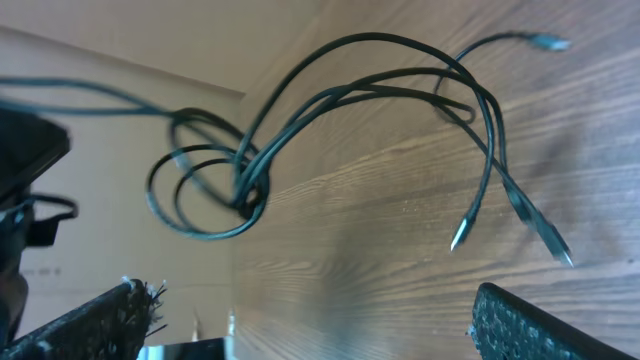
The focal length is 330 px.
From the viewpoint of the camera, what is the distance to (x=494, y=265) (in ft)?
1.090

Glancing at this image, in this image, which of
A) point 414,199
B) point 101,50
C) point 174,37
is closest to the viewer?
point 414,199

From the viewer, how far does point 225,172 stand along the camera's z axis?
3.456ft

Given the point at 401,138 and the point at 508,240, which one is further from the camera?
the point at 401,138

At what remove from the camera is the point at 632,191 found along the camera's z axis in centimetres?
25.0

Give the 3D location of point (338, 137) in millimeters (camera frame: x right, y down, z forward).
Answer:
(39, -74, 591)

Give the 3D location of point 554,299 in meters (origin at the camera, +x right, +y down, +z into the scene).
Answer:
(0.210, 0.108, 0.285)

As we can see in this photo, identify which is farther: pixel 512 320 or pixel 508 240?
pixel 508 240

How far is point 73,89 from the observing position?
84.1 cm

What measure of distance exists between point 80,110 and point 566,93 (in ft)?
3.344

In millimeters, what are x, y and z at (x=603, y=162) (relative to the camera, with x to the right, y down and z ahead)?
(237, -13, 266)

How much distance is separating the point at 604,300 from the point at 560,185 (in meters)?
0.097

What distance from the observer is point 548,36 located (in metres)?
0.311

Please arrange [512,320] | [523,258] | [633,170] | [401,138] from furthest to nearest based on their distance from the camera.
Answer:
1. [401,138]
2. [523,258]
3. [633,170]
4. [512,320]

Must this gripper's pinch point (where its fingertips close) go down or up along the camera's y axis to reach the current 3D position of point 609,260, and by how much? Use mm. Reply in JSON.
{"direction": "down", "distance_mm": 31}

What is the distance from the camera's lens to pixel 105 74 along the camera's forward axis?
891 millimetres

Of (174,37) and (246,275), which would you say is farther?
(246,275)

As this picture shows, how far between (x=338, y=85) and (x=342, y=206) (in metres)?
0.228

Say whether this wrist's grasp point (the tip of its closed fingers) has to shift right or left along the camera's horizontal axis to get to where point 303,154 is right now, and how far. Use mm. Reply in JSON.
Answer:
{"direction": "left", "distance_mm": 29}

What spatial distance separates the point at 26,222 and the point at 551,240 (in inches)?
17.45

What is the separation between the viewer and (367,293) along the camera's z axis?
1.593ft

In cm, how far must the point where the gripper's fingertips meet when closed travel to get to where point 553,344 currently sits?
5.6

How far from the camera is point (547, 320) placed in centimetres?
6.9

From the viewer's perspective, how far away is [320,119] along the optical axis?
0.653m

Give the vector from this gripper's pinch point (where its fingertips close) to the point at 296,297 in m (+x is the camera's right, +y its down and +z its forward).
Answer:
(-0.042, 0.207, 0.563)

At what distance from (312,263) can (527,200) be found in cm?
40.7

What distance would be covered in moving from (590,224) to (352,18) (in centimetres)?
49.4
